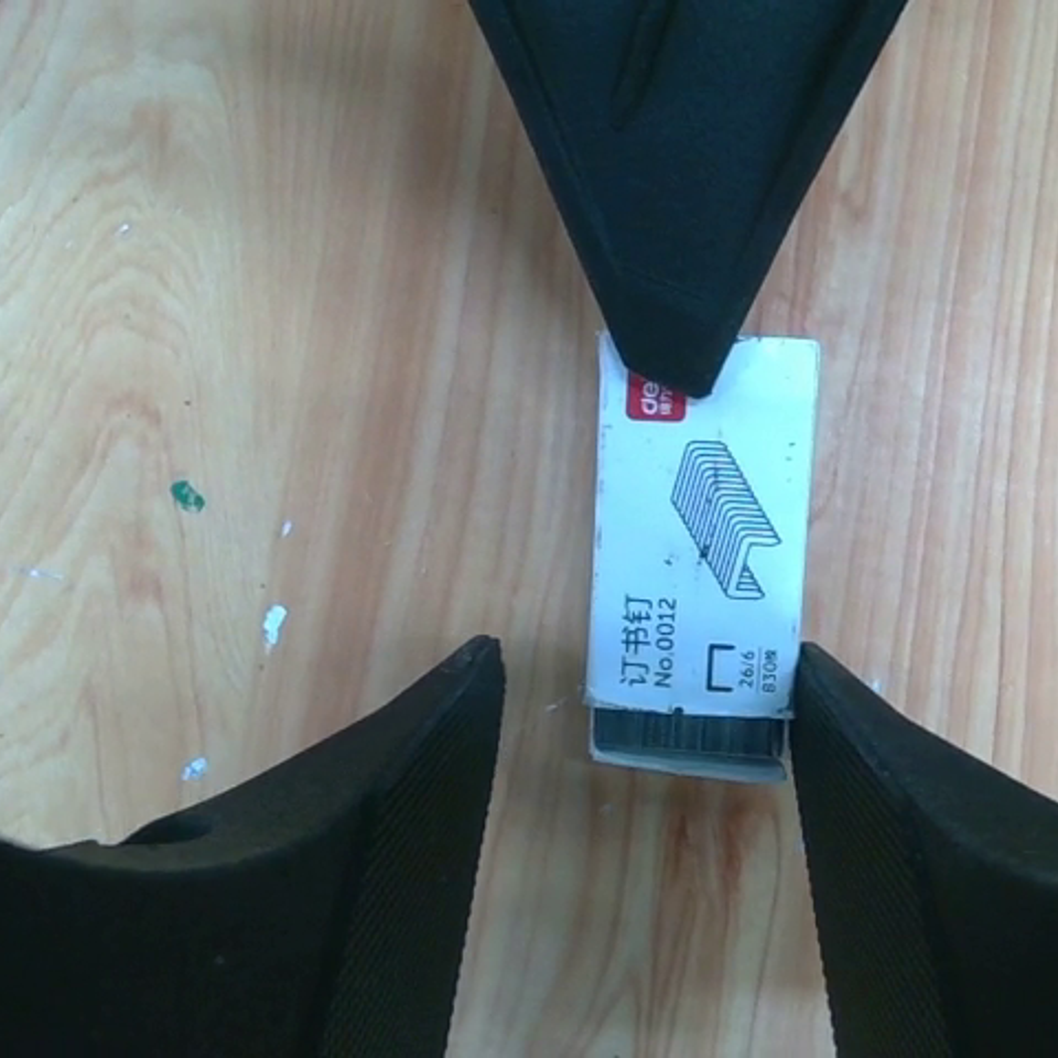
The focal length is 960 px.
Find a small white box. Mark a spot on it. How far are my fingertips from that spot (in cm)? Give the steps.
Where the fingertips would meet: at (642, 657), depth ≈ 14.9 cm
Small white box: at (704, 461), depth ≈ 13.4 cm
Ahead = object depth - fingertip depth = 13.4 - 14.9 = -1.5 cm
Right of the fingertips ≈ 0.9 cm
Down from the fingertips ≈ -2.9 cm
Distance = sqrt(ahead^2 + right^2 + down^2) = sqrt((-1.5)^2 + 0.9^2 + (-2.9)^2) = 3.4 cm
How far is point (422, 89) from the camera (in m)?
0.16
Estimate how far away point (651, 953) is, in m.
0.15
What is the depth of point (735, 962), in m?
0.15
